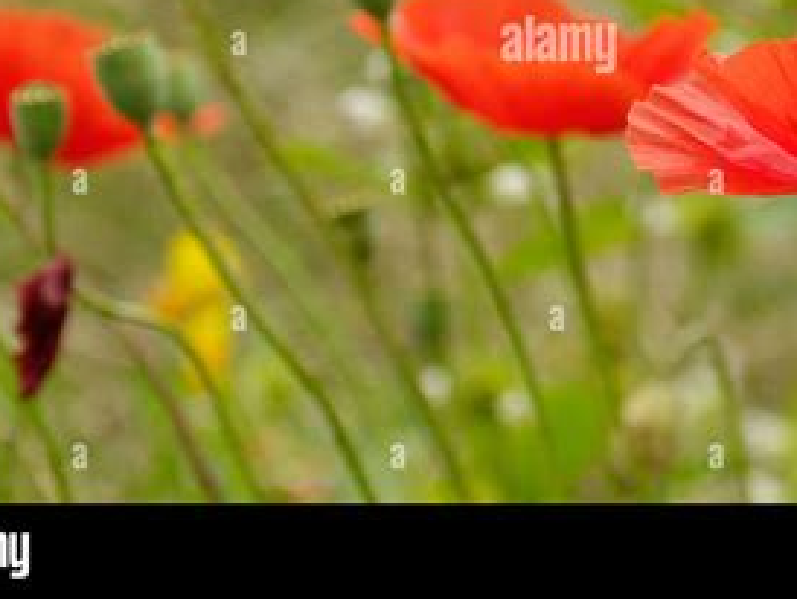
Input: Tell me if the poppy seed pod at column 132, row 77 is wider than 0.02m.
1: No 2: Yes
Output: 1
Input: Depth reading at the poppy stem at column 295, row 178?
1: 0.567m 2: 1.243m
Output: 1
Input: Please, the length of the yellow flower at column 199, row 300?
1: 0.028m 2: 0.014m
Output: 1
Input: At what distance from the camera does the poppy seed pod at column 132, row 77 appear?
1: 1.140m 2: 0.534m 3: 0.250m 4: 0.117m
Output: 2
